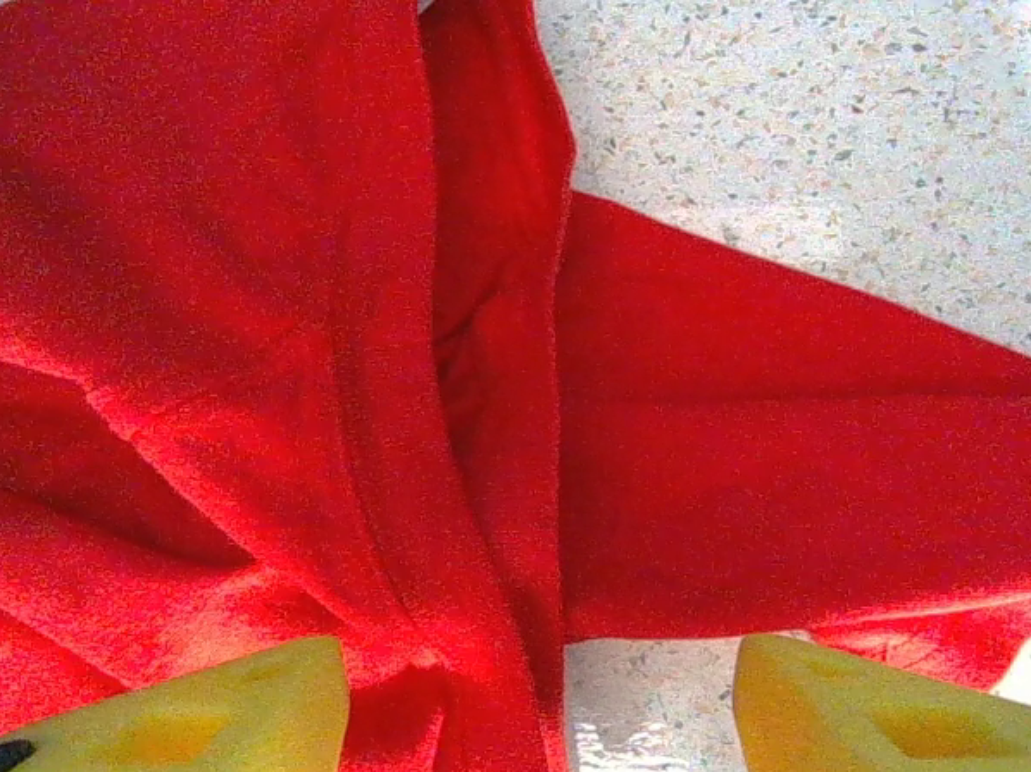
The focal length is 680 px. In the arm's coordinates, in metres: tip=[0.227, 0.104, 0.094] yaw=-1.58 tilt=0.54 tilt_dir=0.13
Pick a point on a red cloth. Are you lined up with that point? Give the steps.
Red cloth: pixel (304, 300)
Spot straight below the gripper: (558, 600)
Gap right in the picture ≈ -0.056 m
Gap up in the picture ≈ 0.065 m
Picture right, in the arm's axes = (cos(yaw), sin(yaw)) = (cos(-1.58), sin(-1.58)) = (-0.009, -1.000)
Picture up, in the arm's axes = (-sin(yaw), cos(yaw)) = (1.000, -0.009)
Move = gap right × picture right + gap up × picture up = -0.056 × (-0.009, -1.000) + 0.065 × (1.000, -0.009) = (0.066, 0.055) m
Target = tip + move = (0.227, 0.104) + (0.066, 0.055) = (0.293, 0.159) m
Distance to move = √(0.066² + 0.055²) = 0.086 m
Lined up (within 0.02 m)? 0.086 ≥ 0.02, so no
